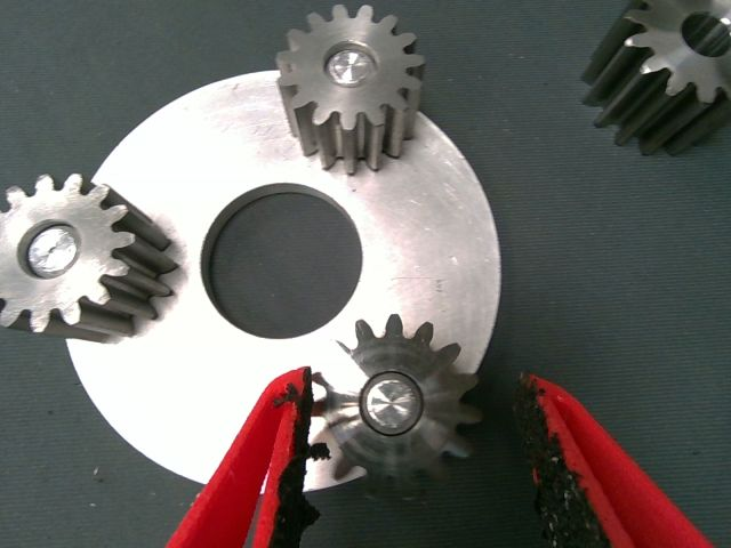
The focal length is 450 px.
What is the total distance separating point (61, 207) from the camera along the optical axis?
115 millimetres

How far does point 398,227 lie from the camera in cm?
14.3

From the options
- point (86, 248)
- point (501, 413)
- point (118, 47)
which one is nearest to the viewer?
point (86, 248)

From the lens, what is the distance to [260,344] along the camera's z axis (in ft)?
0.439

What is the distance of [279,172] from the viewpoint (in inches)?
5.78

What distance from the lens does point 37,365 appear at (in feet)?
0.454

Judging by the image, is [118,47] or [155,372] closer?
[155,372]

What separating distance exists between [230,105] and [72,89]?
0.061m

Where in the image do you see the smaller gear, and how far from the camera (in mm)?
(394, 405), 95 mm

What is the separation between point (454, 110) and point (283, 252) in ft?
0.262

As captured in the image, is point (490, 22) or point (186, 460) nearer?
point (186, 460)

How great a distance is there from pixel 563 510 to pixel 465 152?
0.391 feet

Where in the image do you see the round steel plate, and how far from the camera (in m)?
(457, 246), 0.142 m

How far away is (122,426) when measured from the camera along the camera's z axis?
0.423 ft

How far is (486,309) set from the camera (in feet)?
0.452

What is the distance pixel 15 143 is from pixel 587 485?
0.196 meters

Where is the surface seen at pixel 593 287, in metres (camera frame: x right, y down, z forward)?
(0.073, 0.002, 0.148)

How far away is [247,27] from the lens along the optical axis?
16.7cm

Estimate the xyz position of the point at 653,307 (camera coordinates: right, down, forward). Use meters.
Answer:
(0.093, 0.009, 0.147)
